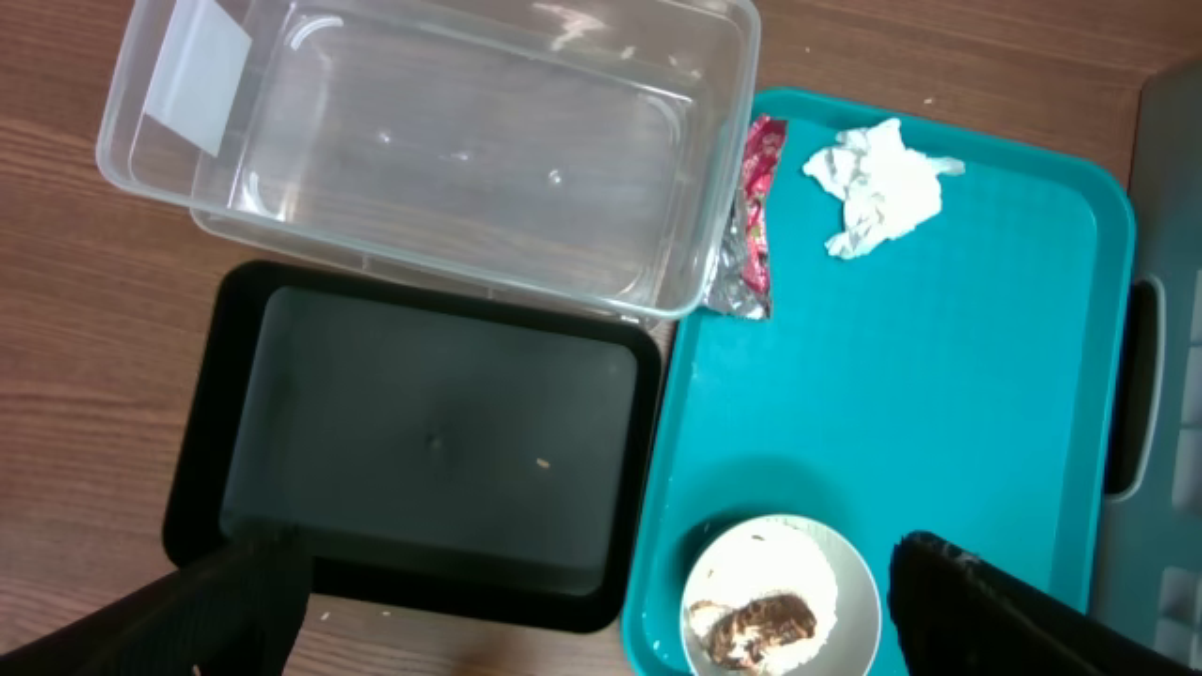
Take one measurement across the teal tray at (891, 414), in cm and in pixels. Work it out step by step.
Real size ≈ 30.3 cm
Edge pixels: (670, 373), (1102, 454)
Apparent size = √((1102 − 670)² + (454 − 373)²) = 440 px
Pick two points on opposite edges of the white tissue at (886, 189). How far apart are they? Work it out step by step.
Real size ≈ 7.6 cm
Edge pixels: (857, 131), (908, 231)
Apparent size = √((908 − 857)² + (231 − 131)²) = 112 px
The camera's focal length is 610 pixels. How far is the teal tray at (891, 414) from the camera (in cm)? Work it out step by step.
Depth = focal length × real size ÷ apparent size = 610 × 30.3 ÷ 440 = 42.0 cm
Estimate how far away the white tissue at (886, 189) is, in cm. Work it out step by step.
Depth = focal length × real size ÷ apparent size = 610 × 7.6 ÷ 112 = 41.4 cm
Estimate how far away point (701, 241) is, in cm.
32.6
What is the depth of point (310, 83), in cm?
40.9
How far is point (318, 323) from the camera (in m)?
0.397
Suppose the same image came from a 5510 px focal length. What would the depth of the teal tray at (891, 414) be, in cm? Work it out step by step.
Depth = focal length × real size ÷ apparent size = 5510 × 30.3 ÷ 440 = 379.4 cm
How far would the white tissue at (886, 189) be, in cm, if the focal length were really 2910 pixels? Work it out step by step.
Depth = focal length × real size ÷ apparent size = 2910 × 7.6 ÷ 112 = 197.5 cm
